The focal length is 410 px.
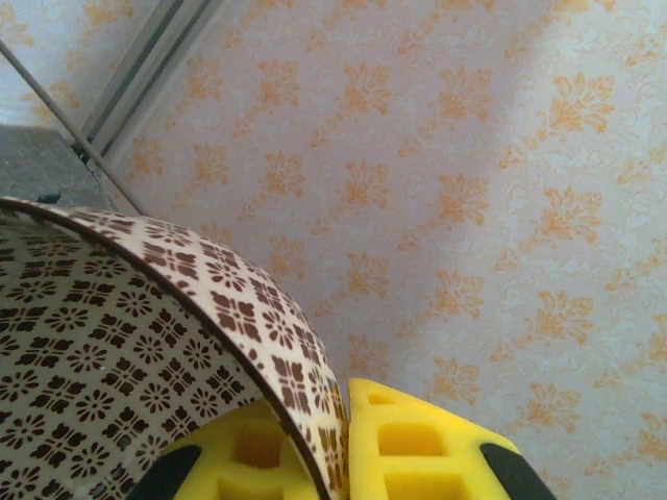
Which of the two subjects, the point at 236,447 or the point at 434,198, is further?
the point at 434,198

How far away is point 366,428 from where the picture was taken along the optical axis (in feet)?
0.224

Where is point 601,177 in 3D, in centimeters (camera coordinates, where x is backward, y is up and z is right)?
(-34.4, 5.9, 22.5)

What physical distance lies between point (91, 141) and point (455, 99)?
0.423m

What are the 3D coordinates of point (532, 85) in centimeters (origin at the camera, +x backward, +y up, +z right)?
(-34.8, 13.9, 16.7)

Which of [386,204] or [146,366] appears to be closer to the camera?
[146,366]

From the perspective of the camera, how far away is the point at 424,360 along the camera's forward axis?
1.409ft

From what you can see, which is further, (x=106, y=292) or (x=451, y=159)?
(x=451, y=159)

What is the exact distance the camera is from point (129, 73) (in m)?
0.449

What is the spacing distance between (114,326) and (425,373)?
14.62 inches

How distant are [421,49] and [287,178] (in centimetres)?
18.5

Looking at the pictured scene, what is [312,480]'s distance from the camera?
0.055 metres

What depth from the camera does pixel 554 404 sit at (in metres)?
0.392

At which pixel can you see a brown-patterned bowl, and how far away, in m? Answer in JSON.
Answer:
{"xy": [116, 365], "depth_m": 0.118}

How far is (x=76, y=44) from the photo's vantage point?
39.8cm

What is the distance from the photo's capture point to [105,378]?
0.118m

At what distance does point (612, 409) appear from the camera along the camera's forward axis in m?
0.376

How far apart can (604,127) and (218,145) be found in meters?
0.382
